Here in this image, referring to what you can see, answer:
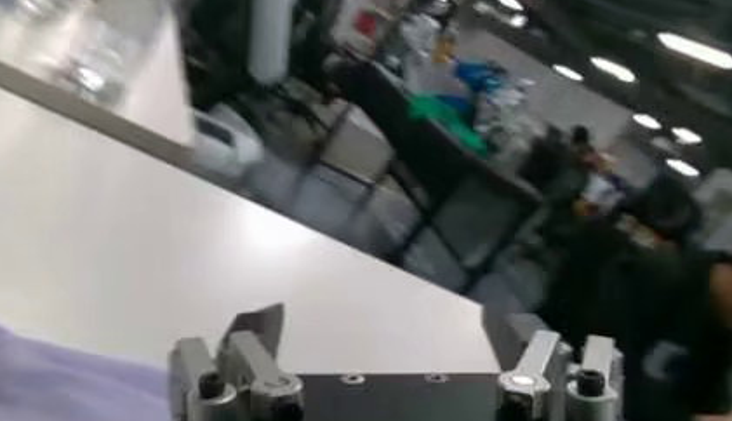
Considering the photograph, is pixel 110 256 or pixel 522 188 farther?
pixel 522 188

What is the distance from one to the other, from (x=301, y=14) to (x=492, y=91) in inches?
141.11

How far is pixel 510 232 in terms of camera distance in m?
2.707

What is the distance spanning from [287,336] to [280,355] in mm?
26

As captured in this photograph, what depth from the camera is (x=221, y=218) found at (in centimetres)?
52.7

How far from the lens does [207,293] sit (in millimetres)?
423

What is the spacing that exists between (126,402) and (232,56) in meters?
2.178

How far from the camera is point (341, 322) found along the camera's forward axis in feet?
1.667

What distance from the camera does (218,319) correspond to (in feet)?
1.332

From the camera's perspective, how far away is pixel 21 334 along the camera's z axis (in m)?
0.293

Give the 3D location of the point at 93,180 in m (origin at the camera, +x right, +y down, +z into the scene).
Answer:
(-0.218, -0.024, 0.449)

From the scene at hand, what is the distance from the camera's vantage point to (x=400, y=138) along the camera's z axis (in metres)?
2.729

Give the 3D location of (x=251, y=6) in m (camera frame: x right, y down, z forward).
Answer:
(-0.432, -0.766, 2.107)

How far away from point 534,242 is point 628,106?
8.415ft

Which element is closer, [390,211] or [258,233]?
[258,233]

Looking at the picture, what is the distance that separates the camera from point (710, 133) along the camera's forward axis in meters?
5.451

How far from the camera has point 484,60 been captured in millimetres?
6826

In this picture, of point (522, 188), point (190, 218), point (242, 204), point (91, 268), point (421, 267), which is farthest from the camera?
point (421, 267)

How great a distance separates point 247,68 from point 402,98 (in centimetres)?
82.6

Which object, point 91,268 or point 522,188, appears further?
point 522,188

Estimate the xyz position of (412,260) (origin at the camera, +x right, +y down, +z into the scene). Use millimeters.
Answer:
(256, 271, 3198)

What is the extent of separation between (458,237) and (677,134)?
383.3cm

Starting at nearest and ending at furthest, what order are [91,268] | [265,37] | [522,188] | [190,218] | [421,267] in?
[91,268]
[190,218]
[265,37]
[522,188]
[421,267]
